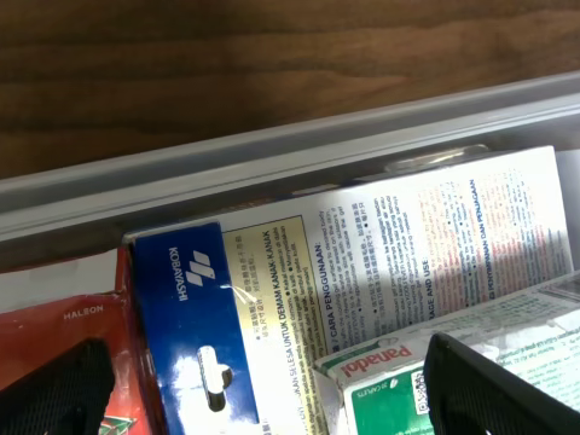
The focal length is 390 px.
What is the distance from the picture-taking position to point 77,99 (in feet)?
0.433

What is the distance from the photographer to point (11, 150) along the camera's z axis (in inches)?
4.95

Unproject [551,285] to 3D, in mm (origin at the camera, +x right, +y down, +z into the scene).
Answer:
(96, 25, 152)

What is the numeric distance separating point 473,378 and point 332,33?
0.139 m

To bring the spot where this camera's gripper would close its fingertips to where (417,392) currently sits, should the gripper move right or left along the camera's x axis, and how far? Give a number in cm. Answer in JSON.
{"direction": "right", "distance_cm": 4.5}

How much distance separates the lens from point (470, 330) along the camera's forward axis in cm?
12.8

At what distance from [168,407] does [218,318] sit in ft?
0.096

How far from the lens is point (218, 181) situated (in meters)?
0.145

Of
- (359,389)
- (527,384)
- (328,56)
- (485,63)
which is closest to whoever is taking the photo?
(527,384)

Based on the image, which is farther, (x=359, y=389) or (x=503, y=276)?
(x=503, y=276)

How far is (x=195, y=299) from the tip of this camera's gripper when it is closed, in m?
0.029

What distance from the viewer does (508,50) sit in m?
0.196

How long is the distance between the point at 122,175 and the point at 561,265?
0.172 m

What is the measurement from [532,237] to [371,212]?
7.0 centimetres

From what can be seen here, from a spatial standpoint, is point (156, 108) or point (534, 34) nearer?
point (156, 108)

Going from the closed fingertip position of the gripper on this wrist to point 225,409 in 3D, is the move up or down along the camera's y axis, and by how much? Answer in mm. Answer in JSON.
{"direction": "down", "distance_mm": 25}

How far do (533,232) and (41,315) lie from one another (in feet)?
0.554

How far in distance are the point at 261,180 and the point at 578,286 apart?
0.119 metres

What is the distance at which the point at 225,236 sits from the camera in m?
0.119

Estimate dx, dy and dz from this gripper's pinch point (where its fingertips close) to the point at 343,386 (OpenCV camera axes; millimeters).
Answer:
(23, 12, 14)

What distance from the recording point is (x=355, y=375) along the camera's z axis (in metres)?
0.111

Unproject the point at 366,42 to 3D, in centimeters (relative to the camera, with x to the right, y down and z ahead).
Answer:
(3.2, -7.4, 17.0)

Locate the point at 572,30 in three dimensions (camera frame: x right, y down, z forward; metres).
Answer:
(0.142, -0.095, 0.210)

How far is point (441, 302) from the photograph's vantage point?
0.479ft

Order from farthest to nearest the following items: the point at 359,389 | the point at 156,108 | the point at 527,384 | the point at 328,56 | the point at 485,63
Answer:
the point at 485,63 > the point at 328,56 > the point at 156,108 > the point at 359,389 > the point at 527,384

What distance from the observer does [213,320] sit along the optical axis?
4.59 inches

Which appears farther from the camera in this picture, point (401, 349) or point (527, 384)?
point (401, 349)
